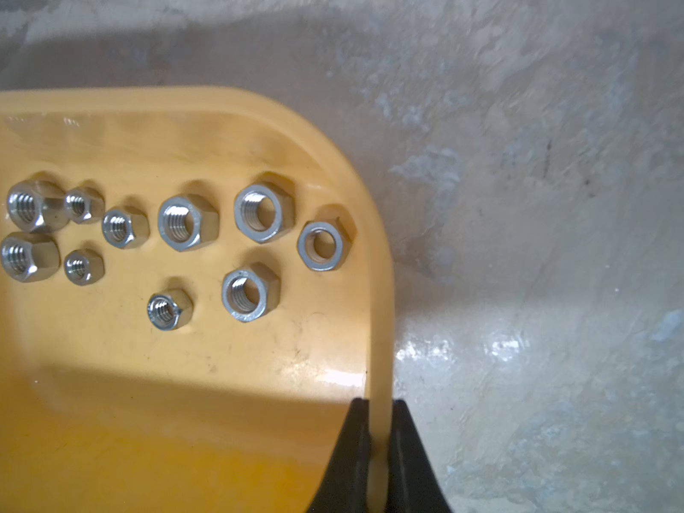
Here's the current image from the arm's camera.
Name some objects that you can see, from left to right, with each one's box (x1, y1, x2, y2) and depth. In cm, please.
1. silver hex nut: [63, 249, 104, 286]; 15.8 cm
2. silver hex nut: [65, 187, 105, 224]; 15.5 cm
3. silver hex nut: [102, 206, 150, 249]; 14.9 cm
4. silver hex nut: [147, 289, 193, 331]; 15.1 cm
5. silver hex nut: [158, 194, 219, 252]; 14.1 cm
6. silver hex nut: [221, 263, 280, 322]; 14.1 cm
7. silver hex nut: [234, 182, 295, 243]; 13.0 cm
8. silver hex nut: [297, 218, 351, 271]; 13.7 cm

